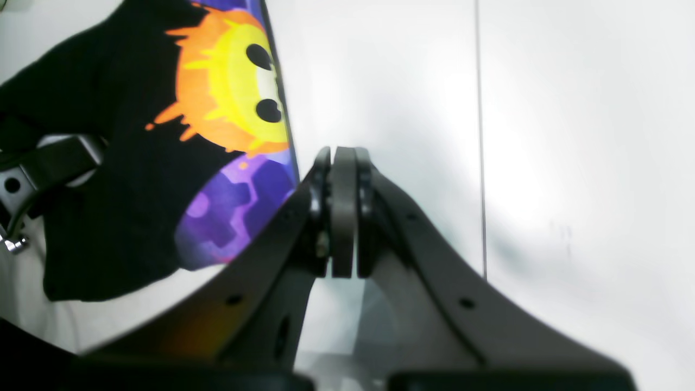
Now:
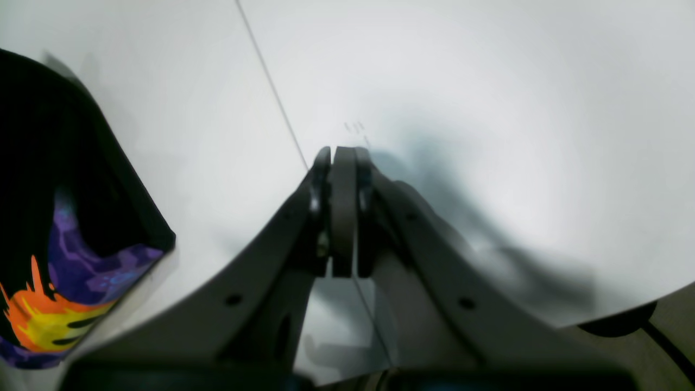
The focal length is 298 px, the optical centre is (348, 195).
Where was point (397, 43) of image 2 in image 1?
[649, 173]
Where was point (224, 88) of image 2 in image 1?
[418, 122]
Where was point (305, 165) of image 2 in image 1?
[480, 243]
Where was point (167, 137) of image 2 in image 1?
[328, 139]
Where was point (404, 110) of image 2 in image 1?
[623, 244]
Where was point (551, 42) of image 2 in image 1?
out of view
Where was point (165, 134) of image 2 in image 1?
[327, 136]
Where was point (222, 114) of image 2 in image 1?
[404, 147]
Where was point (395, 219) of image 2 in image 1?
on the gripper
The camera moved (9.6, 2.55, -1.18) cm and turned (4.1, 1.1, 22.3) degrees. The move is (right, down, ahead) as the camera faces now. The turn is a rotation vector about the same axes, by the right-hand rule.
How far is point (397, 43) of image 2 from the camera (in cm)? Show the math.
In image 1: (649, 173)
Lens distortion: small
With the camera's turn undone = (649, 173) rotated by (-4.1, -1.1, -22.3) degrees = (608, 86)
Shift in x = 608 - 397 = 211 px
Pixels from centre = 608 - 348 = 260 px
Depth = (focal length · move right - pixels from centre · move ahead) / shift = (298 · 9.6 - 260 · (-1.18)) / 211 = (2860.8 - (-306.8)) / 211 = 3167.6 / 211 = 15.0 cm
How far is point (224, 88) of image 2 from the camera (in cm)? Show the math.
In image 1: (418, 122)
Lens distortion: small
With the camera's turn undone = (418, 122) rotated by (-4.1, -1.1, -22.3) degrees = (383, 125)
Shift in x = 383 - 224 = 159 px
Pixels from centre = 383 - 348 = 35 px
Depth = (focal length · move right - pixels from centre · move ahead) / shift = (298 · 9.6 - 35 · (-1.18)) / 159 = (2860.8 - (-41.3)) / 159 = 2902.1 / 159 = 18.3 cm
